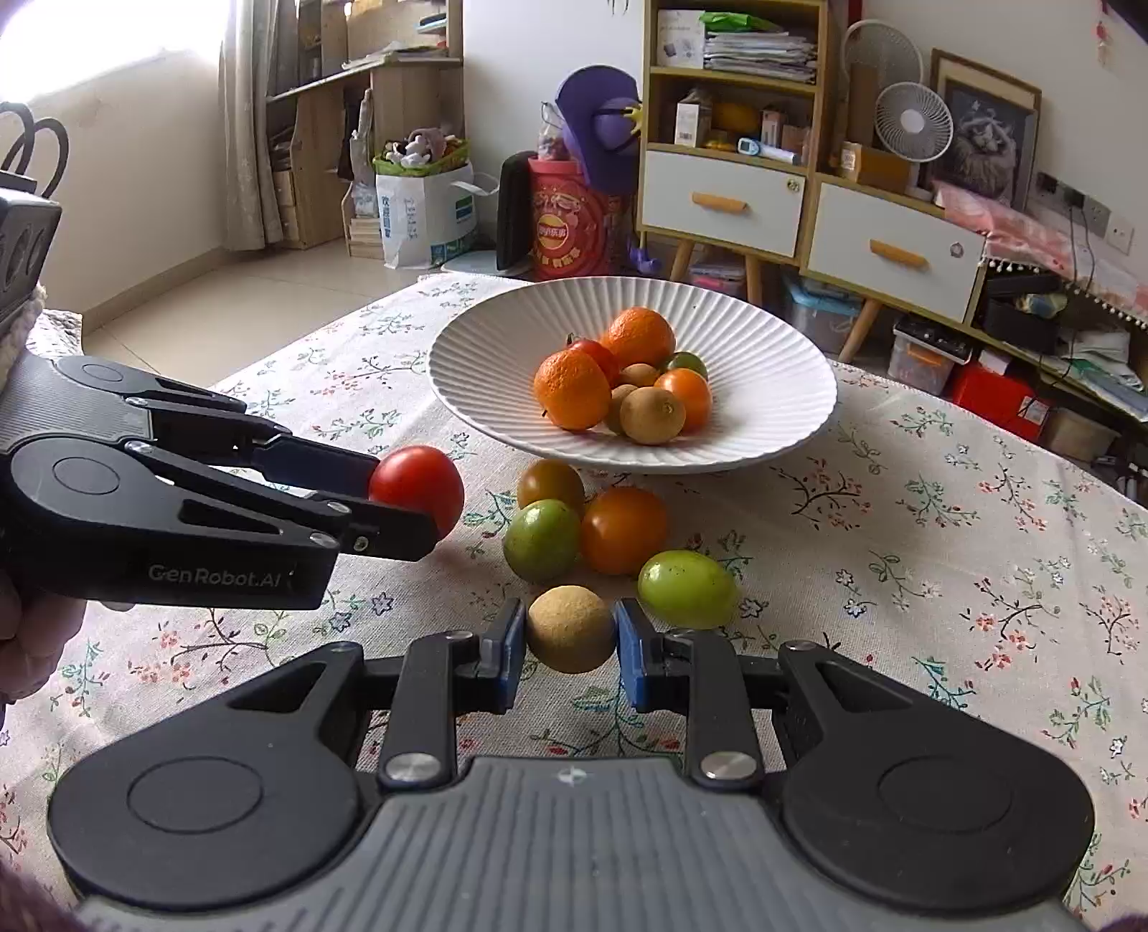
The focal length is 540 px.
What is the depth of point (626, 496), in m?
0.197
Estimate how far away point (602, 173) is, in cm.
109.8
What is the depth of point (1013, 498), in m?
0.234
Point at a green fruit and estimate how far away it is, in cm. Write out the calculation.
Location: (687, 588)
Edge pixels: (637, 580), (739, 598)
Apparent span = sqrt((739 - 637)^2 + (598 - 580)^2) = 104 px
Real span ≈ 3.5 cm
Depth = focal length * real span / apparent span = 540 * 3.5 / 104 = 18.2 cm
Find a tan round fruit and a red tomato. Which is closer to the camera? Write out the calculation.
Tan round fruit: pixel (571, 629), depth ≈ 12.2 cm
Red tomato: pixel (417, 488), depth ≈ 18.0 cm
Comparison: 12.2 < 18.0
Answer: tan round fruit
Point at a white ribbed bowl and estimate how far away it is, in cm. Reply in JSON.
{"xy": [775, 402], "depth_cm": 24.5}
